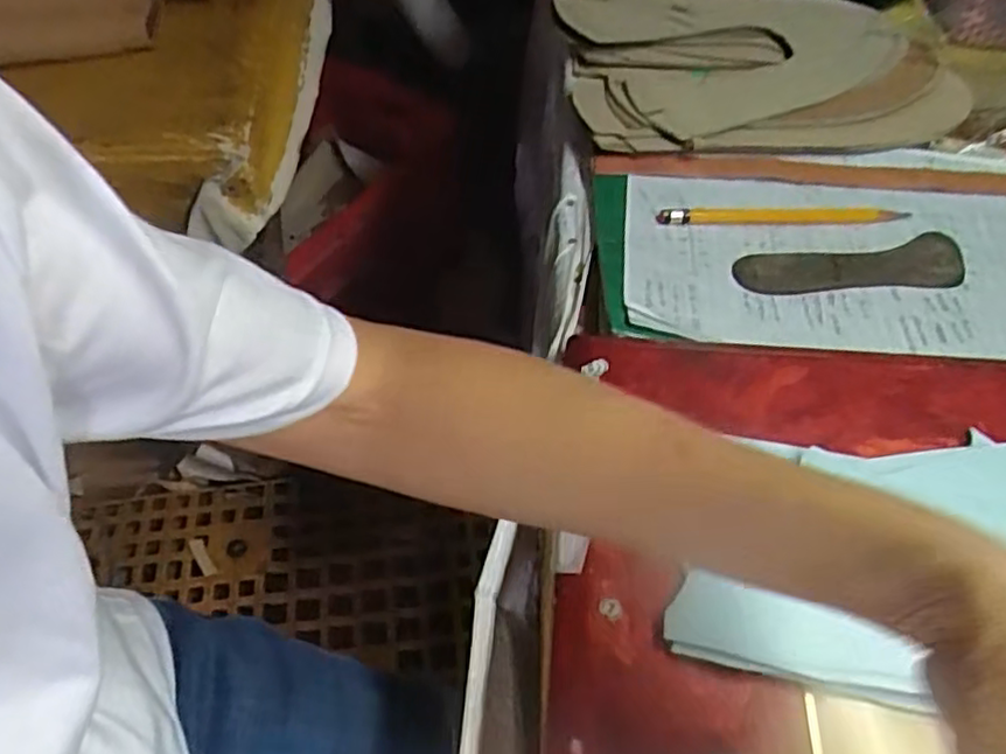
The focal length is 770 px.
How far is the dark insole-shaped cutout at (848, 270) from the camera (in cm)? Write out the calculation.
Edge pixels: (731, 270), (962, 258)
Physical span ≈ 15.9 cm
Span in pixels = √((962 − 731)² + (270 − 258)²) = 231 px
Depth = focal length × physical span ÷ span in pixels = 770 × 15.9 ÷ 231 = 53.0 cm
